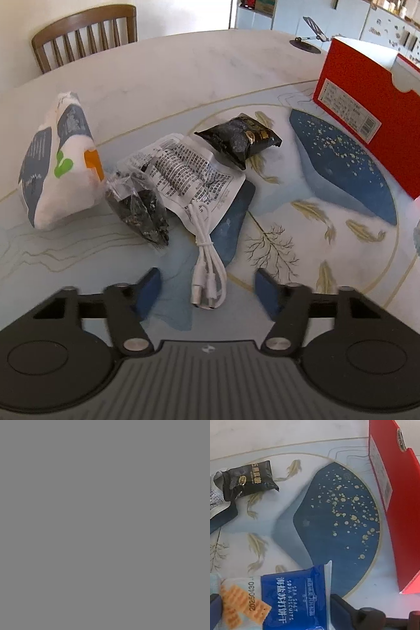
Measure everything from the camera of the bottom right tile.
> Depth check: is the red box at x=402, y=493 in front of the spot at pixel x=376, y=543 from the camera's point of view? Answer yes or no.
yes
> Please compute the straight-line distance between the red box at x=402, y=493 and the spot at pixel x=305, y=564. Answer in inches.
Somewhere around 4.8 inches.
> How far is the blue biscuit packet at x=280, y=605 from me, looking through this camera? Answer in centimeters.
The camera is 12.9 centimeters from the blue biscuit packet at x=280, y=605.
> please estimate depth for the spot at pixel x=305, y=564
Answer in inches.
9.5 inches from the camera.
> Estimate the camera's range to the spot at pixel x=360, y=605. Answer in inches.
The depth is 8.4 inches.
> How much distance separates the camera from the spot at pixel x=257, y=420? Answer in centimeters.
41.6 centimeters.
